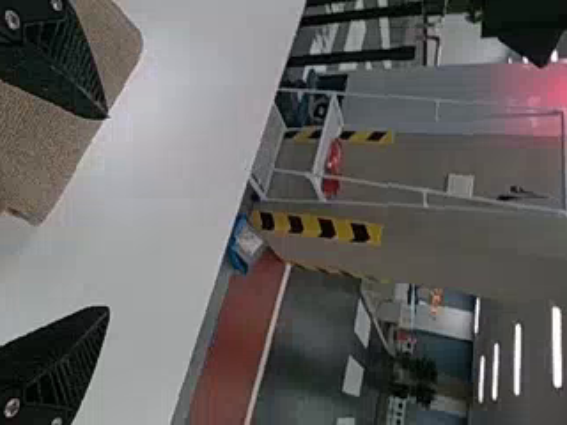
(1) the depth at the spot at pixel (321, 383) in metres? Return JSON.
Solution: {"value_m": 4.78}
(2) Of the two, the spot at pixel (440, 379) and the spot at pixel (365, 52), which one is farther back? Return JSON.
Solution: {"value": "spot at pixel (440, 379)"}
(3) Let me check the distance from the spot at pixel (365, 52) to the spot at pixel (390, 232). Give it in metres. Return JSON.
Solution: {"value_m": 0.97}
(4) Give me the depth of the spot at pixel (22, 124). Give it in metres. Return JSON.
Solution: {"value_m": 0.21}
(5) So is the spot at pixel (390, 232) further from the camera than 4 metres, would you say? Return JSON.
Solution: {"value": false}
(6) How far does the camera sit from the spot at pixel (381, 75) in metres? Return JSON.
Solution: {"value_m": 2.60}
